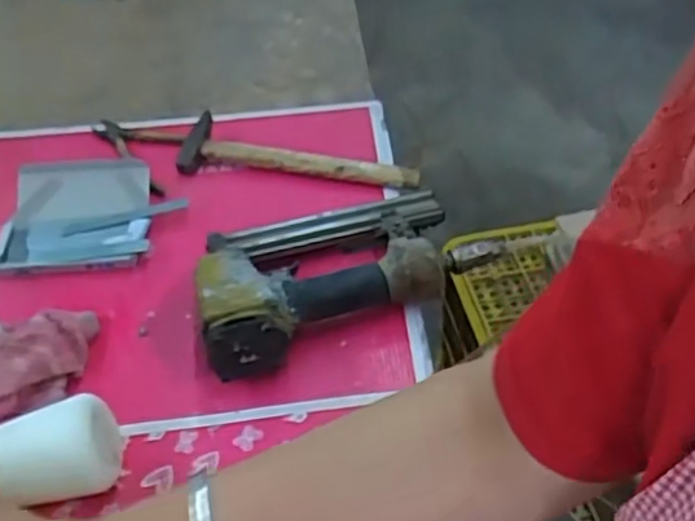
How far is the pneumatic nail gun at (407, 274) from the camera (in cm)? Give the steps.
Opposite edges: (198, 313), (498, 251)
Physical size parallel to the image plane ≈ 25.6 cm
Size in the image = √((498 − 198)² + (313 − 251)²) = 306 px
Focal length ≈ 750 px
Distance = focal length × physical size / size in the image = 750 × 25.6 / 306 = 62.7 cm
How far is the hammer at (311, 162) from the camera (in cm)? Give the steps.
Opposite edges: (178, 154), (420, 172)
Physical size parallel to the image plane ≈ 24.7 cm
Size in the image = √((420 − 178)² + (172 − 154)²) = 243 px
Distance = focal length × physical size / size in the image = 750 × 24.7 / 243 = 76.2 cm
